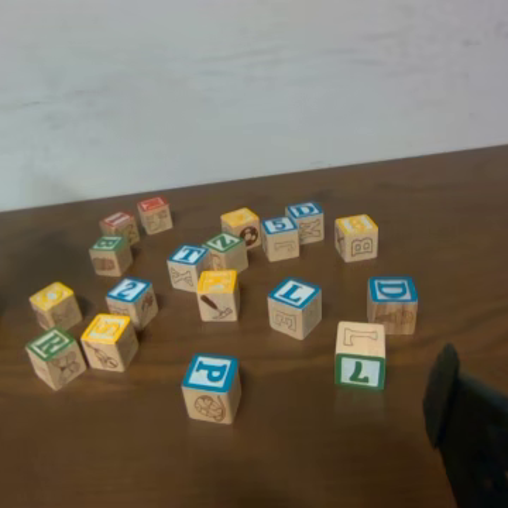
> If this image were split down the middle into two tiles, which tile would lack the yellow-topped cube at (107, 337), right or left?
right
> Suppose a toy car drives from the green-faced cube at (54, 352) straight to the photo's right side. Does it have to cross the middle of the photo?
yes
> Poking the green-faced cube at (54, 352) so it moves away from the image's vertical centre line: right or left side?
right
